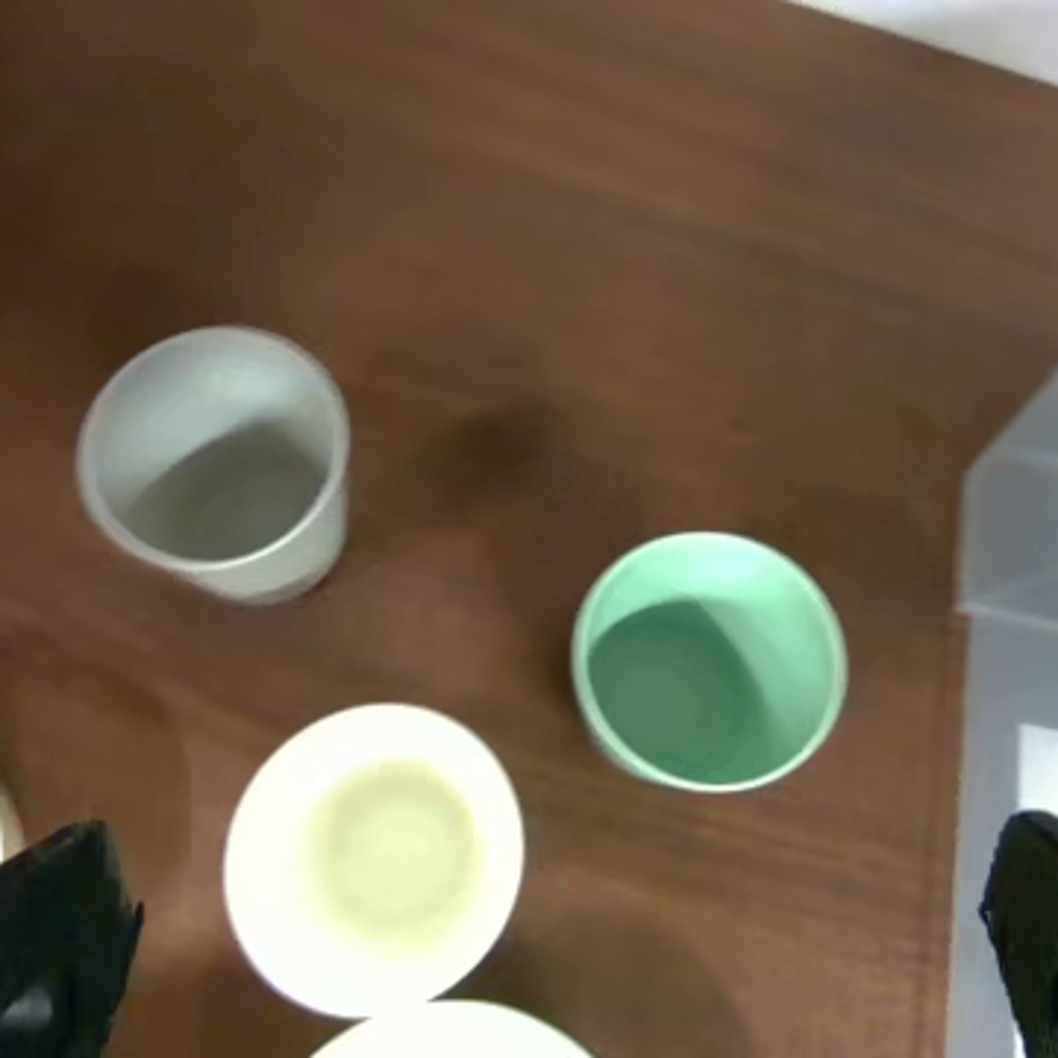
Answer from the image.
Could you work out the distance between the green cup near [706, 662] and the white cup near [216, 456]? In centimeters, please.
19.5 cm
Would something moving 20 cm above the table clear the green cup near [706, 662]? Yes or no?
Yes
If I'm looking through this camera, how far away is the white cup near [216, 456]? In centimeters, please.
34.6 cm
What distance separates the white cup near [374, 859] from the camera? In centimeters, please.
32.4 cm
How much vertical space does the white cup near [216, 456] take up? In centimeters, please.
8.7 cm
